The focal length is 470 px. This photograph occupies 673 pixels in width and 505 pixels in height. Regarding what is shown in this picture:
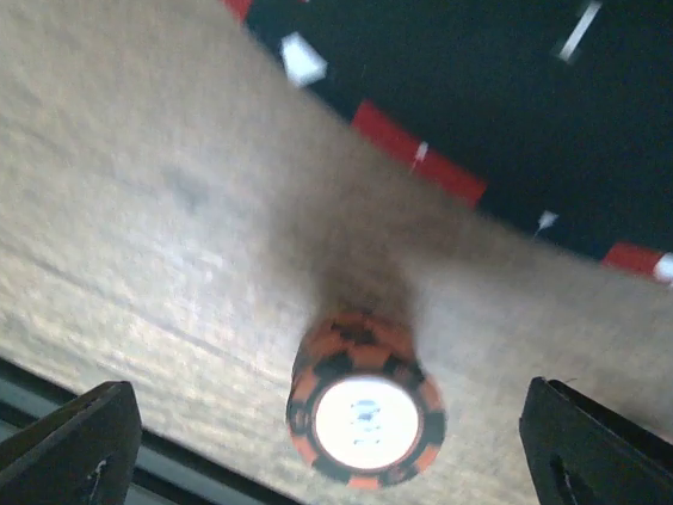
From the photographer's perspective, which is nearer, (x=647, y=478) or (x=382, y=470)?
(x=647, y=478)

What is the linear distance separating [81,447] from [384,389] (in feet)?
0.224

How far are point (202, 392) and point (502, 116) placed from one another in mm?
133

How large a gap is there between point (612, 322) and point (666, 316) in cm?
1.6

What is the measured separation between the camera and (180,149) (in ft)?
0.471

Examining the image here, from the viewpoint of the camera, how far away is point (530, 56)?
0.128m

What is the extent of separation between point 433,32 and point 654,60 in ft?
0.196

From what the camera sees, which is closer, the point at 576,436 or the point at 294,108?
the point at 576,436

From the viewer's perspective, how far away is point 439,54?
129mm

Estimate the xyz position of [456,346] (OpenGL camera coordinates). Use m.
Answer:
(0.039, -0.030, -0.152)

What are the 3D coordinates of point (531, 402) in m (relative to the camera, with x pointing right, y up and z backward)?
(0.039, -0.030, -0.093)

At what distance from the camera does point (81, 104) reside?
5.59 inches

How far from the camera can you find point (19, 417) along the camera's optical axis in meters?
0.171

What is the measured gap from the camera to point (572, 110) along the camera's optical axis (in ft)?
0.427

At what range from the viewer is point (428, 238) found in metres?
0.144

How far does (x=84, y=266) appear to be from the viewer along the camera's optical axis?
0.155m

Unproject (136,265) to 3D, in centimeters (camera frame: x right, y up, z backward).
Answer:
(-6.7, -0.4, -15.4)

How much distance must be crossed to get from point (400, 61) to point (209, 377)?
12.0 cm

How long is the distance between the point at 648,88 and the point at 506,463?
0.125 metres

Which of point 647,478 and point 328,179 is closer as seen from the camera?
point 647,478

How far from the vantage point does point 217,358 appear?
0.160 meters

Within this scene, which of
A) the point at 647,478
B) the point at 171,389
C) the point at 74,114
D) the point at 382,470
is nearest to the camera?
the point at 647,478

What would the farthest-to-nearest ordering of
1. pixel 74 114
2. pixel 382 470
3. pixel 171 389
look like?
pixel 171 389, pixel 74 114, pixel 382 470
